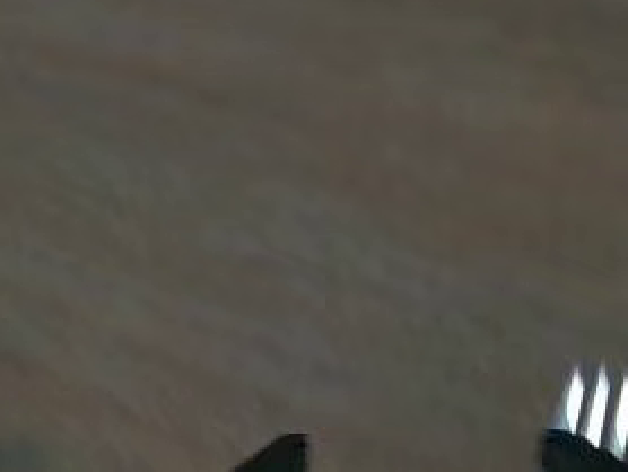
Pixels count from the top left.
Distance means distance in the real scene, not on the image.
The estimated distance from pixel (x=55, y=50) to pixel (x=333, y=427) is 8.0 inches.
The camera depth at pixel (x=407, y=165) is 10.3 inches.
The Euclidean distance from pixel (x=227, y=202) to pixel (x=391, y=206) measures 1.8 inches.
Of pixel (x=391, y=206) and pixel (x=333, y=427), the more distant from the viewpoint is pixel (x=391, y=206).
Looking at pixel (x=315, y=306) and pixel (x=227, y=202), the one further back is pixel (x=227, y=202).
